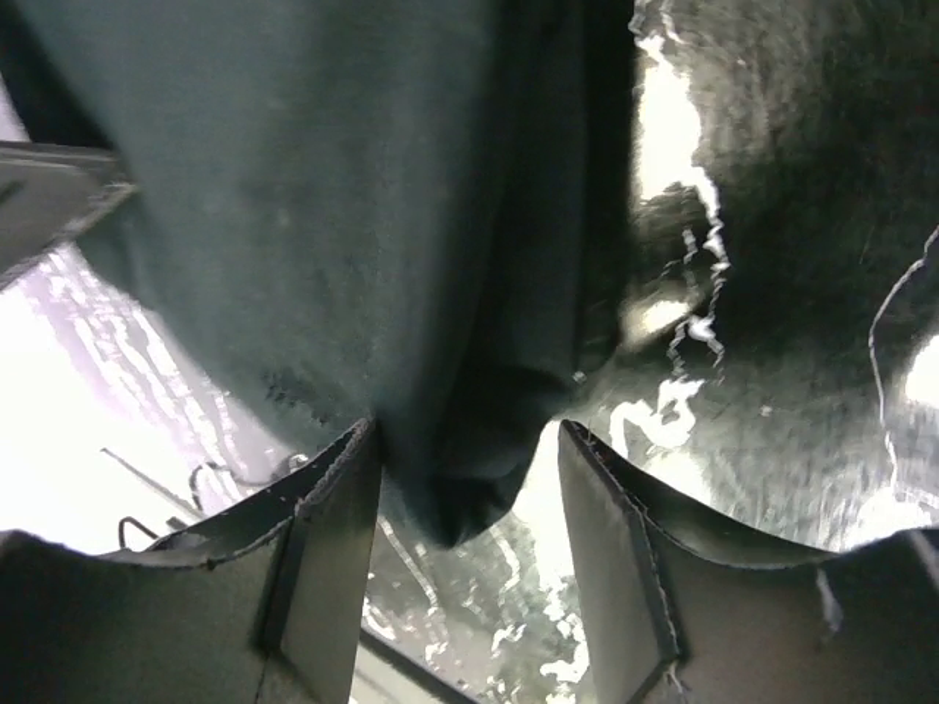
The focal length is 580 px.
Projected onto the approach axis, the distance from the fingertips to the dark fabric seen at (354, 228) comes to 2.1 inches.
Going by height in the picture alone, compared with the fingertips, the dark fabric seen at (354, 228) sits higher.
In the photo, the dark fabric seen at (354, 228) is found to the left of the gripper.
